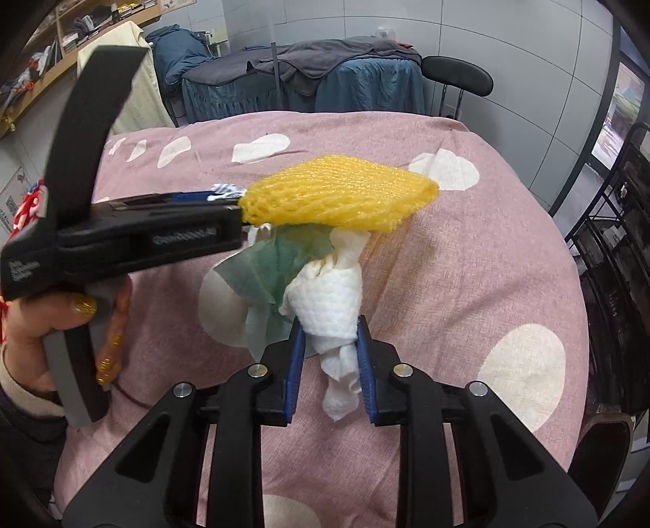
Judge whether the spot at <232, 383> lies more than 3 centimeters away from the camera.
yep

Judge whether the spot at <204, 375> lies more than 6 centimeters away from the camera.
yep

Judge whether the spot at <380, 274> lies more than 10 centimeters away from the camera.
yep

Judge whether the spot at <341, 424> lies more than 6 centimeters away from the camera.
yep

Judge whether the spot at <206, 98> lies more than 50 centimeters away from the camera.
yep

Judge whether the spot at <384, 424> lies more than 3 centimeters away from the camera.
yep

